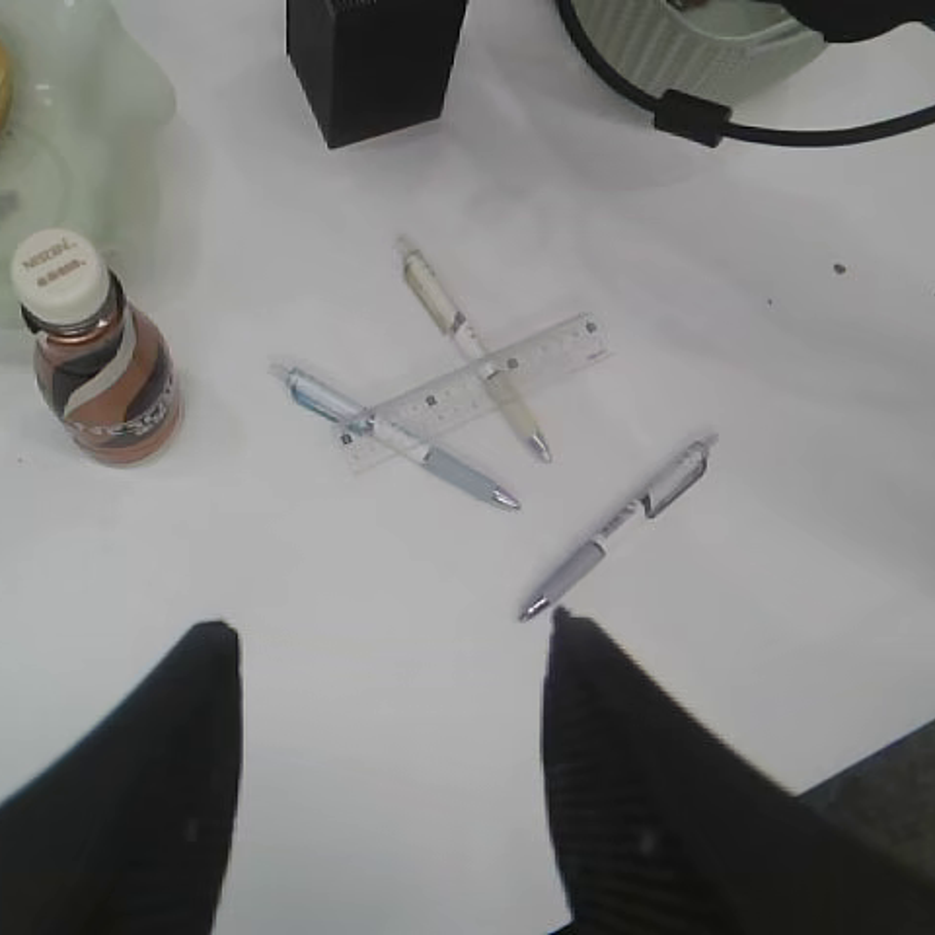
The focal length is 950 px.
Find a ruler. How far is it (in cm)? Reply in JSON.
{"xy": [573, 345], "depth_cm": 52.9}
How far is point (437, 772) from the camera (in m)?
0.457
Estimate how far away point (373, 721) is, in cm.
46.1
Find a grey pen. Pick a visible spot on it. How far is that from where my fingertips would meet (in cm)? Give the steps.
Where the fingertips would meet: at (395, 686), depth ≈ 12.0 cm
Grey pen: at (312, 394), depth ≈ 50.6 cm
Forward = object depth - fingertip depth = 50.6 - 12.0 = 38.6 cm
Right of the fingertips ≈ -3.7 cm
Down from the fingertips ≈ -5.3 cm
Straight-line distance = sqrt(forward^2 + right^2 + down^2) = sqrt(38.6^2 + (-3.7)^2 + (-5.3)^2) = 39.1 cm
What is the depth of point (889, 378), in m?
0.542
